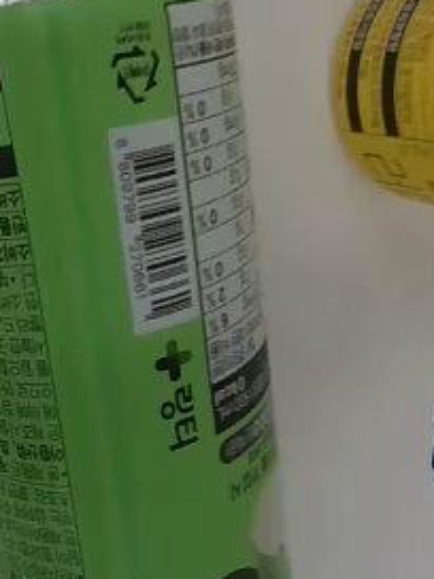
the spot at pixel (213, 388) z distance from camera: 0.146 m
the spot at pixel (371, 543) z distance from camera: 0.265 m
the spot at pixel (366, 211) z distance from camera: 0.233 m
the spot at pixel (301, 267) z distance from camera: 0.227 m
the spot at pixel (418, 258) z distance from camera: 0.246 m
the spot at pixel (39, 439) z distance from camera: 0.141 m
